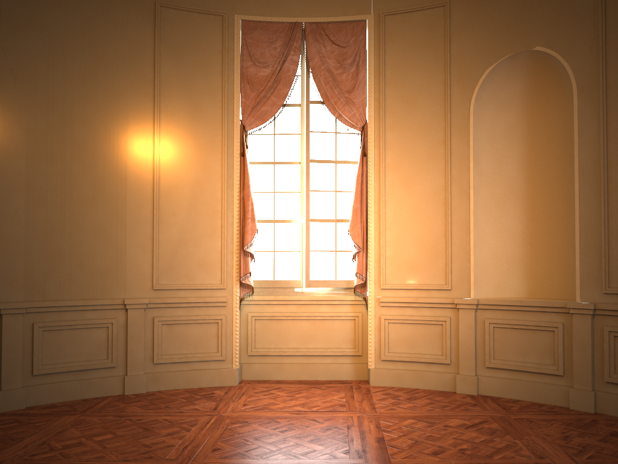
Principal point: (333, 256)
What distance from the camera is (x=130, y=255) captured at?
16.6ft

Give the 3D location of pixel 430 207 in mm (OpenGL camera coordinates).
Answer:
(951, 482, -5252)

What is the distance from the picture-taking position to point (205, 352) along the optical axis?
5.32 metres

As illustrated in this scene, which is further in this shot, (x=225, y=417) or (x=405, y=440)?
(x=225, y=417)

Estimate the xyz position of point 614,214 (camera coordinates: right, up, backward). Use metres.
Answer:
(2.25, 0.34, -4.30)

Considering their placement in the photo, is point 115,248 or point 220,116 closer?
point 115,248

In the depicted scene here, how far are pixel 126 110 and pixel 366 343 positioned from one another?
3.31m

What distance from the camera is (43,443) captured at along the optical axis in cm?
357

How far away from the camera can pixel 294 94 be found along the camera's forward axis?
5.74 metres

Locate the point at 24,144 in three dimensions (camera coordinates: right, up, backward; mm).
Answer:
(-2640, 961, -4568)

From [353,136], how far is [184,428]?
336 centimetres

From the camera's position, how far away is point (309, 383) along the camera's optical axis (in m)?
5.45

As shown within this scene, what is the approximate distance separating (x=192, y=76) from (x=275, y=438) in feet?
11.9

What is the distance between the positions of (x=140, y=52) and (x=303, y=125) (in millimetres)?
1738

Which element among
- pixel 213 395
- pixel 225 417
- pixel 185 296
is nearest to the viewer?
pixel 225 417

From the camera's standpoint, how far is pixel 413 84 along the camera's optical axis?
5.34 meters

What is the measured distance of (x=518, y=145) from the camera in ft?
17.3

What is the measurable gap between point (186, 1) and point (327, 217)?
257cm

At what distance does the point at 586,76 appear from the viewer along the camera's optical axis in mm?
4478

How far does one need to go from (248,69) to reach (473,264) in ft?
9.81

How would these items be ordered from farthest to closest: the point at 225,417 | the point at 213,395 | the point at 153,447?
the point at 213,395, the point at 225,417, the point at 153,447

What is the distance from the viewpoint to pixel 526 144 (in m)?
5.25
